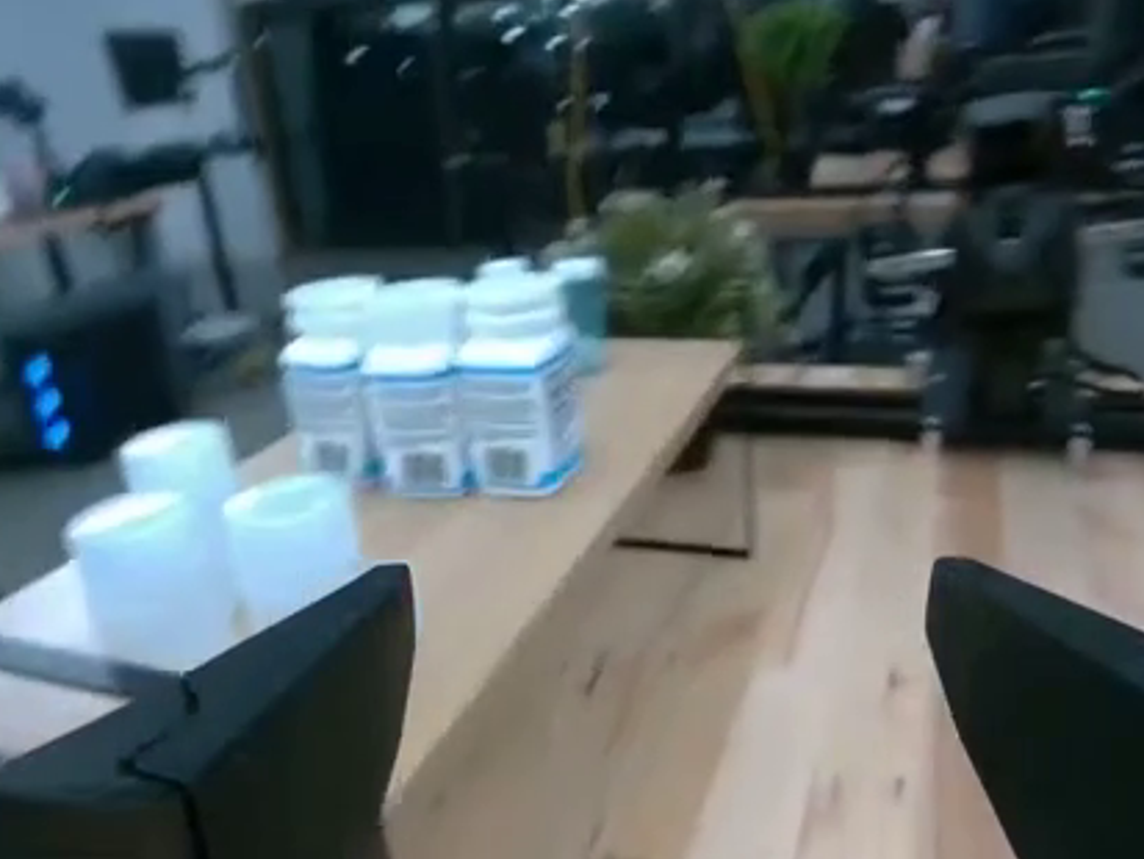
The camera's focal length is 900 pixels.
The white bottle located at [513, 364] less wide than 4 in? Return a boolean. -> true
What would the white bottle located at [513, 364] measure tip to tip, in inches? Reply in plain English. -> 3.4 in, roughly.
